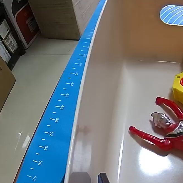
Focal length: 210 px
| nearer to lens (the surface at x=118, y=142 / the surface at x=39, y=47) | The surface at x=118, y=142 |
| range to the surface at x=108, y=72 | 195 mm |
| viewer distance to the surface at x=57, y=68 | 953 mm |
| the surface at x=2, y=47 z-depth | 913 mm |
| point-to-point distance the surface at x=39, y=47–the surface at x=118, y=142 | 953 mm |
